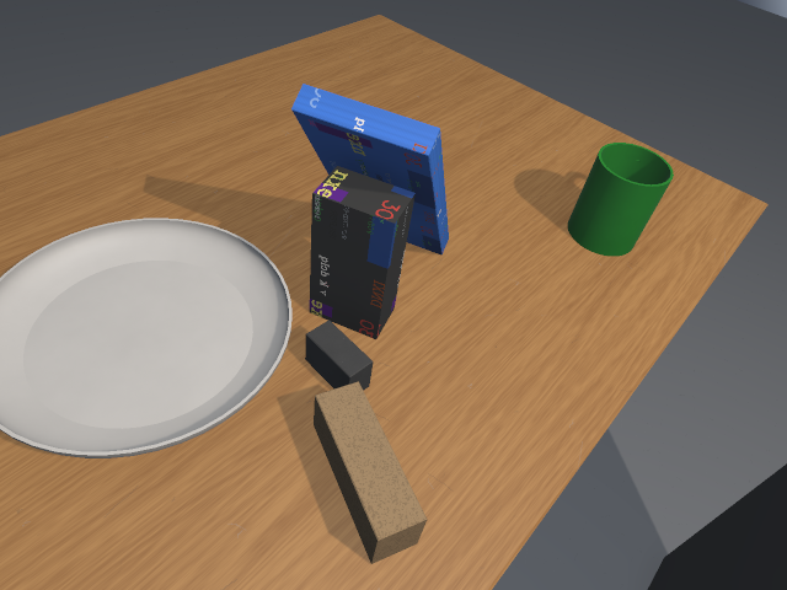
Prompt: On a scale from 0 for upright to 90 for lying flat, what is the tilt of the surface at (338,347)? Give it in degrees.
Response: 90

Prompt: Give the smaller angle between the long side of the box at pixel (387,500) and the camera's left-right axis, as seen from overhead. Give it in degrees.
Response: 65

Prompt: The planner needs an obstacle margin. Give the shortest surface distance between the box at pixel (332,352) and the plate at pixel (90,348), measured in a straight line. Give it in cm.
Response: 1.4

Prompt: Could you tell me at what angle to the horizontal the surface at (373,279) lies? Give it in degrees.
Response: 90

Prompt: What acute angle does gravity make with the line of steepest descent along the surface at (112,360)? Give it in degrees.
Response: 90

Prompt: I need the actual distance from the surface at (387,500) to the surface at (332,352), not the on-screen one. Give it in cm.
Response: 13.1

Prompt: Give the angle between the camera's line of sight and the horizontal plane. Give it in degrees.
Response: 46

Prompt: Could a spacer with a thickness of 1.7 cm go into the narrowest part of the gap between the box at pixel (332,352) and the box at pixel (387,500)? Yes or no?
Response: No

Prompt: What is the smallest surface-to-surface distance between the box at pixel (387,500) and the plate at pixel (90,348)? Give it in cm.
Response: 4.4

